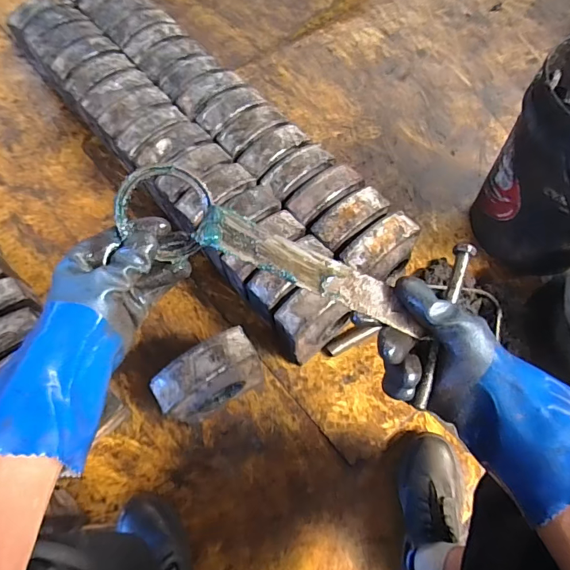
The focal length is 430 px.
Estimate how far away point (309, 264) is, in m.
0.380
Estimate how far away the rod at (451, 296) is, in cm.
38.4
